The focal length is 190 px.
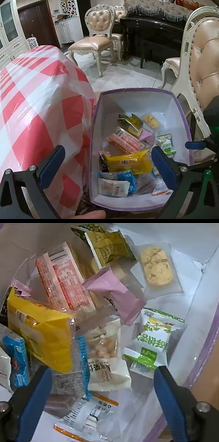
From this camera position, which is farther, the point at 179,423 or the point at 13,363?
the point at 13,363

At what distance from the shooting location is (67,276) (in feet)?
0.679

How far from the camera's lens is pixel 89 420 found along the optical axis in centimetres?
20.4

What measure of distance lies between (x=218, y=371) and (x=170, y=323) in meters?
0.103

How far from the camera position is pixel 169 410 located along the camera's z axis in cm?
8.9

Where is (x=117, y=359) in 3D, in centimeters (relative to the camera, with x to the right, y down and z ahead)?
(0.8, 2.8, 19.9)

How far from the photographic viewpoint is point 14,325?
20.1 cm

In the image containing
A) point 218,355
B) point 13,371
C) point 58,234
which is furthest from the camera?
point 58,234

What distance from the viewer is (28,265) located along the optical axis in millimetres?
244

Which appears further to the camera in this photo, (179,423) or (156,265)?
(156,265)

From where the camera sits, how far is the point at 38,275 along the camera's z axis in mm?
255

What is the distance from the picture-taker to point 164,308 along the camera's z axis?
233mm

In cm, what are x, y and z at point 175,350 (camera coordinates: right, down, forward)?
(7.3, 2.1, 20.6)

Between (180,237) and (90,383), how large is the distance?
213 millimetres

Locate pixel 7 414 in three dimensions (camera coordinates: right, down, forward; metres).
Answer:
(-0.045, 0.038, 0.073)

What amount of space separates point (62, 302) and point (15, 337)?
0.215 ft

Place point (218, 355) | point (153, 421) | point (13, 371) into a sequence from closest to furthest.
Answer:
point (153, 421)
point (13, 371)
point (218, 355)

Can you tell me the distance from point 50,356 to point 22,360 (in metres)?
0.036

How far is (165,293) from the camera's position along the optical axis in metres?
0.233

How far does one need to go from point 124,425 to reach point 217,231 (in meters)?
0.247

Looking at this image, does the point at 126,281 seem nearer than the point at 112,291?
No

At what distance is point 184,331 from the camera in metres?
0.206

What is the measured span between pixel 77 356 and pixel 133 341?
63 mm
